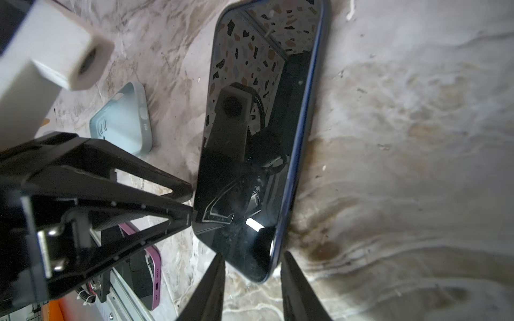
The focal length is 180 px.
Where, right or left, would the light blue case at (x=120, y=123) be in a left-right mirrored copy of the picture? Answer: right
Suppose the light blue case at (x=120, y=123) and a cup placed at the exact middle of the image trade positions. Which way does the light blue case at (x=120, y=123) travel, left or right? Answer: right
